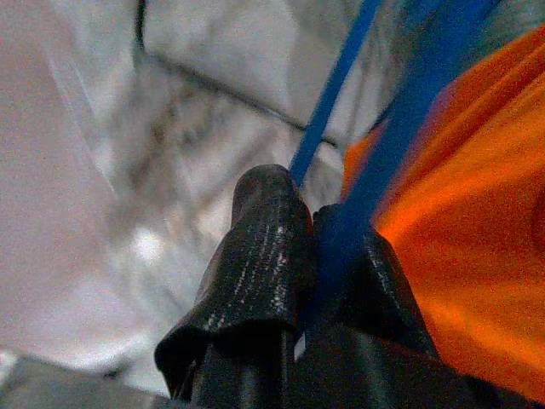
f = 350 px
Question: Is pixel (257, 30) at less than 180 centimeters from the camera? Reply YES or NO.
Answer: YES.

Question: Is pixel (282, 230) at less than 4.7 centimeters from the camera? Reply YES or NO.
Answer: NO.

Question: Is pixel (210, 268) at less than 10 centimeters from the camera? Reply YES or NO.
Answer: YES.

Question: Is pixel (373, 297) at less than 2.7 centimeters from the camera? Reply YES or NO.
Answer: NO.

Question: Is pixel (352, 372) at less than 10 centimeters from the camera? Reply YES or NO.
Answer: YES.

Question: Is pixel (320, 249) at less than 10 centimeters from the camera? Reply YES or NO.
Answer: YES.

